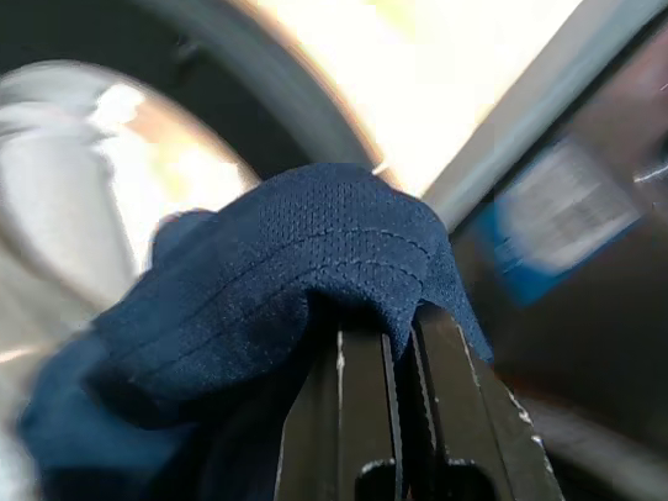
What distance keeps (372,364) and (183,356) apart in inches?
1.61

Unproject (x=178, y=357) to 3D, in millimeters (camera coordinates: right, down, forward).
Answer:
(-32, 22, 99)

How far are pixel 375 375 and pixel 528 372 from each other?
21.3 cm

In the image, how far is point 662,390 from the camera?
0.21 metres

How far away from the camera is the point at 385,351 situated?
0.09m

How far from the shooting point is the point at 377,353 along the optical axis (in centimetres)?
8.6

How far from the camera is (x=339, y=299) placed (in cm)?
9.0

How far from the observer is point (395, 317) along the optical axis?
0.09 metres

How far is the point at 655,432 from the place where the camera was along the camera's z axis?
214mm

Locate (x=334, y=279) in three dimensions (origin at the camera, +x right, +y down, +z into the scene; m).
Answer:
(0.000, 0.005, 0.088)

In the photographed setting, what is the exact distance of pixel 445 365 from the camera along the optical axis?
0.277 ft

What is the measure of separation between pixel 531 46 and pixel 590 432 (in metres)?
0.19

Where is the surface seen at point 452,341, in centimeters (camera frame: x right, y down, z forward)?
(2.2, 1.7, 9.1)

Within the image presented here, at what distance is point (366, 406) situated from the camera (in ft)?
0.25

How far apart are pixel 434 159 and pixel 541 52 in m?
0.08

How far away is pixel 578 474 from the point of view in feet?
0.80
